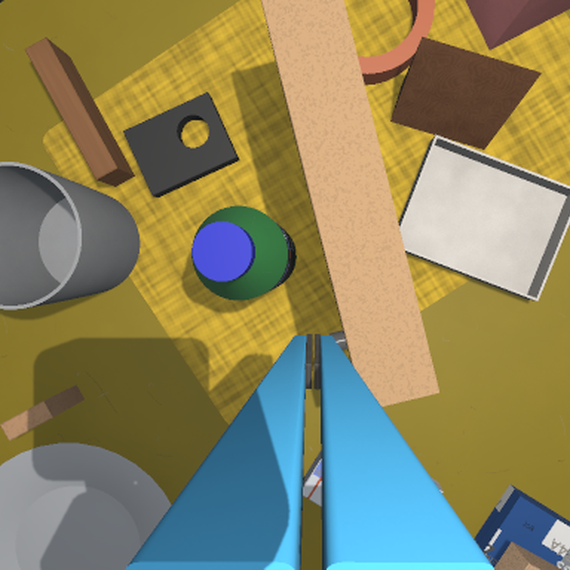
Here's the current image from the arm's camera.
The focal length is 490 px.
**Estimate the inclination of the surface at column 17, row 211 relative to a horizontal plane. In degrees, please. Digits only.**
88

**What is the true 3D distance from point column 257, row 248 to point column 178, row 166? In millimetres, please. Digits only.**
162

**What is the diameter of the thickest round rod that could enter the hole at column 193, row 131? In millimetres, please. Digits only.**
25

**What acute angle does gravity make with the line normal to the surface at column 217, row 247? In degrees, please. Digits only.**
0

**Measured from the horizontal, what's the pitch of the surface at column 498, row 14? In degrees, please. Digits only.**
90

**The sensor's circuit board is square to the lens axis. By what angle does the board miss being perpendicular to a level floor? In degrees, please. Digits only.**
85

